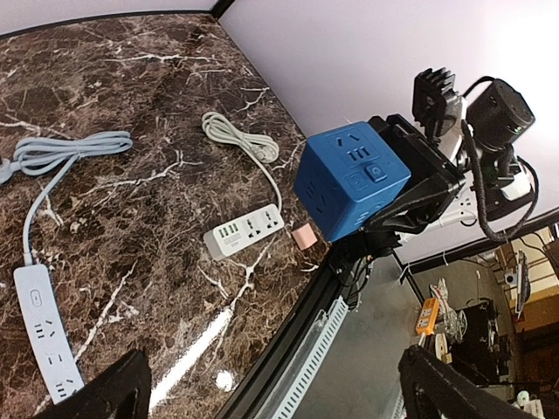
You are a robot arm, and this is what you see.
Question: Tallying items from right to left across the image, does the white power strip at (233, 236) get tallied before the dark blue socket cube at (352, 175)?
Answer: No

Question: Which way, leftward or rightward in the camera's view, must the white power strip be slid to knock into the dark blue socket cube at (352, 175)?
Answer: Rightward

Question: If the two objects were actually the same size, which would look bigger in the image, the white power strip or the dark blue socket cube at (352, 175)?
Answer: The dark blue socket cube

